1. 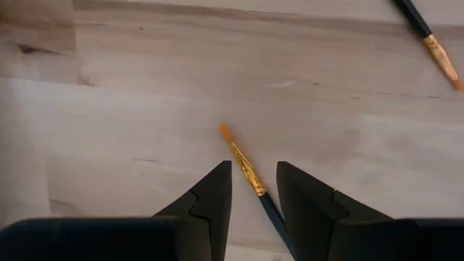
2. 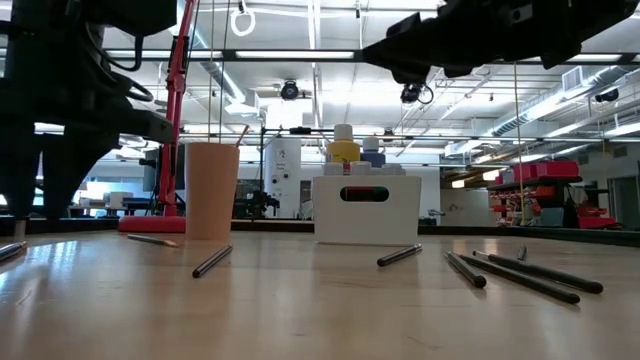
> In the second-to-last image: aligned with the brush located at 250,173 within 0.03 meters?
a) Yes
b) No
a
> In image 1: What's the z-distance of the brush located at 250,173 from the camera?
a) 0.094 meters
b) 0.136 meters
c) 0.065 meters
b
